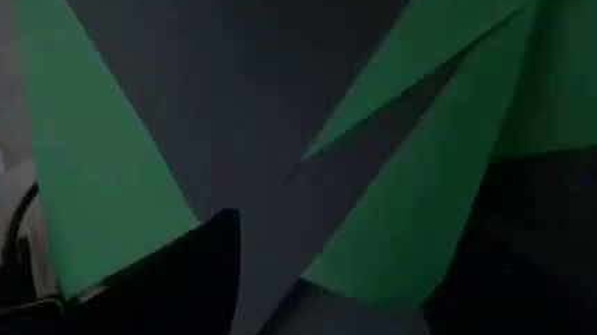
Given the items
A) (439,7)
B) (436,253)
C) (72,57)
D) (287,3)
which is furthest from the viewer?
(72,57)

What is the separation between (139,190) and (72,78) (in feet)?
0.300

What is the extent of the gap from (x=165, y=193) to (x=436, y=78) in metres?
0.130

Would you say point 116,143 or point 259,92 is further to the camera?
point 116,143

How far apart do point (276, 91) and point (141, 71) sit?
85 millimetres

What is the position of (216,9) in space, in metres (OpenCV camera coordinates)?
(-0.032, -0.061, 0.170)

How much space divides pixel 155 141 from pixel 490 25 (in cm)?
14.6

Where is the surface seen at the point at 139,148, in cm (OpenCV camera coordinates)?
(-7.5, -0.9, 21.0)

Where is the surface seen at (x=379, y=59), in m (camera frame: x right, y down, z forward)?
(0.022, -0.030, 0.125)

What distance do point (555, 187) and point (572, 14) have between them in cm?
3.9

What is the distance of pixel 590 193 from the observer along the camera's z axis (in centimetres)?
10.3

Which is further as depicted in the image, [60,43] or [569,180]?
[60,43]

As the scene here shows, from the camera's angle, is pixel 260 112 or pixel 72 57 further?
pixel 72 57

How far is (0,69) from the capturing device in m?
2.032

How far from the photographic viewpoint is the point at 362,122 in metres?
0.130

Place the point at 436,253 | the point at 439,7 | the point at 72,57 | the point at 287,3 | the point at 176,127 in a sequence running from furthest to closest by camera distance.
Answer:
the point at 72,57
the point at 176,127
the point at 287,3
the point at 439,7
the point at 436,253

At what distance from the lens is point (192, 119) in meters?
0.182

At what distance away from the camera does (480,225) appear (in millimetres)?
118

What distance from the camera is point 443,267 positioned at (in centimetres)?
8.7

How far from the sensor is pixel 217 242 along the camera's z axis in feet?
0.269

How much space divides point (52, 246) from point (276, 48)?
0.220 metres

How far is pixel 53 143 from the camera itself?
0.901ft

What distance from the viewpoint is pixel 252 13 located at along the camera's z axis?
0.517ft
